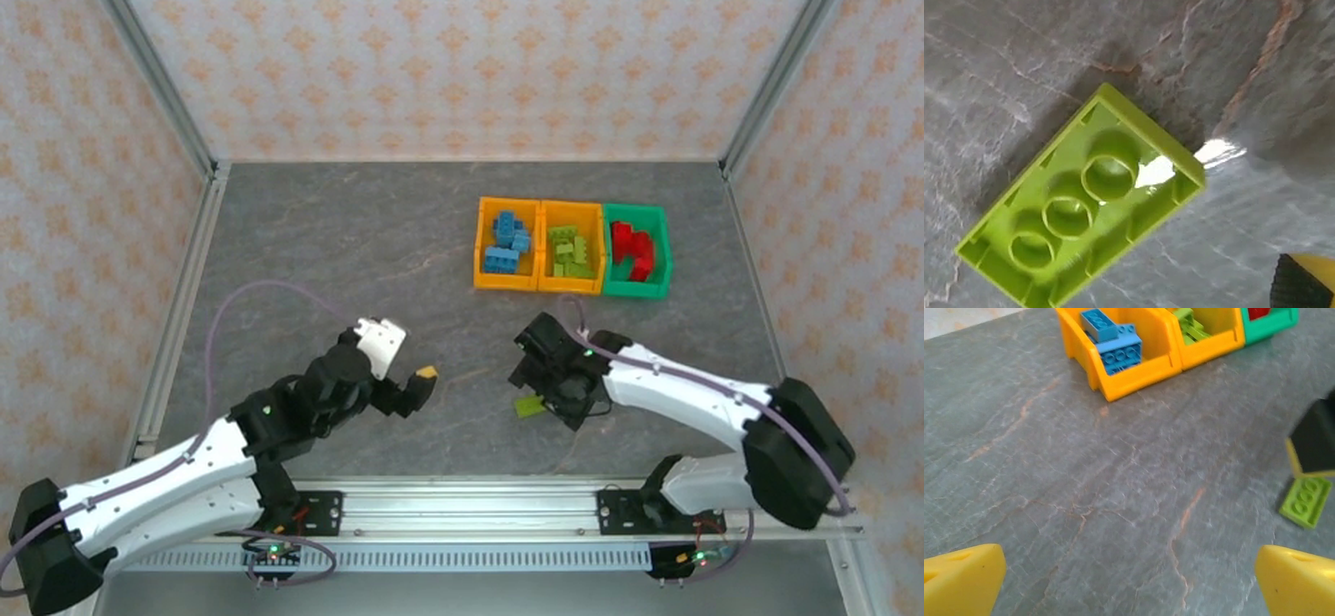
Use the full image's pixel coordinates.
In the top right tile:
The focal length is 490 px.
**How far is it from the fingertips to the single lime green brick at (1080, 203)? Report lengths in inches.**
around 1.0in

